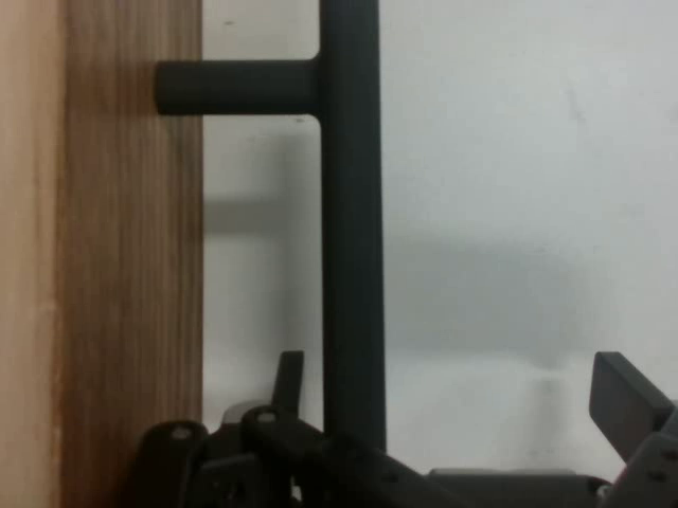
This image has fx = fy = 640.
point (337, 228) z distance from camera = 135 millimeters
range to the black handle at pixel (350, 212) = 135 millimeters
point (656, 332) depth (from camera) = 232 millimeters
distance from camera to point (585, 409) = 230 millimeters
